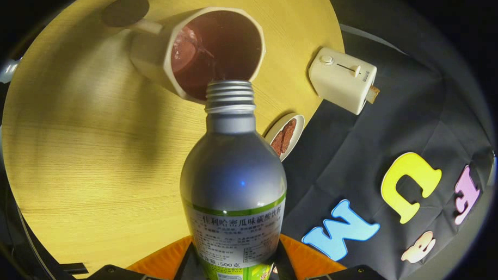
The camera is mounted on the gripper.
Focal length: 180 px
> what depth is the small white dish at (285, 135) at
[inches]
Approximately 23.4 in.
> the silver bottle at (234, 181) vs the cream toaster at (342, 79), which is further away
The cream toaster.
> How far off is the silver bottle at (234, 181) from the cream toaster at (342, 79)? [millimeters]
Approximately 450 mm.
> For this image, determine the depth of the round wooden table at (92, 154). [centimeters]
Approximately 20.2 cm.
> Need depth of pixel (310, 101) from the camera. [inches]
Approximately 22.6 in.
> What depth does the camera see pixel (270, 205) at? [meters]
Approximately 0.087 m.
